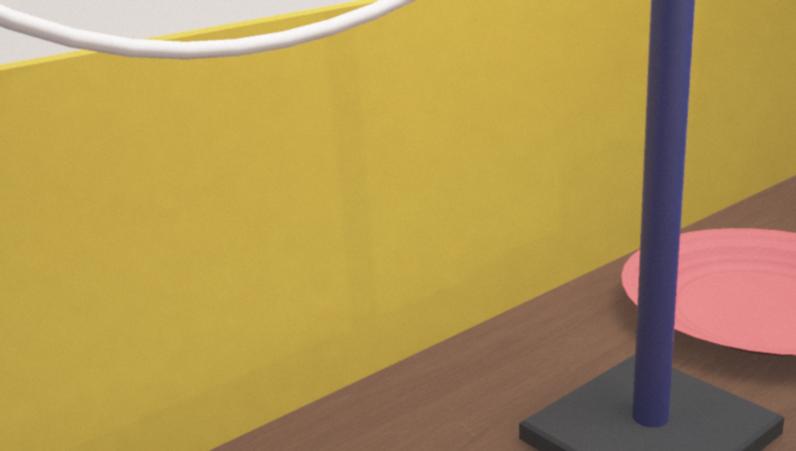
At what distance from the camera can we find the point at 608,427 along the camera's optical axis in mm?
505

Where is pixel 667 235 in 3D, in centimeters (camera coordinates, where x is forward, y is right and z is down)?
(45.8, 13.8, 0.5)

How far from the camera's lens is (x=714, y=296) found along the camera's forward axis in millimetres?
663

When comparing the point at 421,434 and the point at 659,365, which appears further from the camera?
the point at 421,434

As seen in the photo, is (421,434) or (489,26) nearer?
(421,434)

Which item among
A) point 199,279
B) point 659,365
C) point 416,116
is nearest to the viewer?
point 659,365

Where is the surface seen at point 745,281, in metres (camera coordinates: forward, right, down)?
(0.682, 0.264, 0.042)

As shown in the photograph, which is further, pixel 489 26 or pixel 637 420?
pixel 489 26

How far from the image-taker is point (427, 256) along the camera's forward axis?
853mm

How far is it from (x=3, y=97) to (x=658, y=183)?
410mm

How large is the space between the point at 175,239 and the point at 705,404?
394mm

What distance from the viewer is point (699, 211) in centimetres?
113.1

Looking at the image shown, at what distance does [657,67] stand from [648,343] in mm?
150

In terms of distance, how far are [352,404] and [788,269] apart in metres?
0.359

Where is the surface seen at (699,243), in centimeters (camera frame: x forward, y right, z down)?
(71.4, 24.0, 1.5)

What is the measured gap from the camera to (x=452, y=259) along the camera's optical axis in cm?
87.6

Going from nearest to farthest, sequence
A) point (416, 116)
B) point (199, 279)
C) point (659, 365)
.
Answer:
point (659, 365), point (199, 279), point (416, 116)

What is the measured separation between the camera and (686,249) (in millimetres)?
709

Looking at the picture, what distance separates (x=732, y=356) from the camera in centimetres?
59.3

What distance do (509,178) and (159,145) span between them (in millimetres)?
374

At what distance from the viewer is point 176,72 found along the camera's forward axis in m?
0.646

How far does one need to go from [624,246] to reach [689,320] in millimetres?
425

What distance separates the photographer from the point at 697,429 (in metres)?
0.498
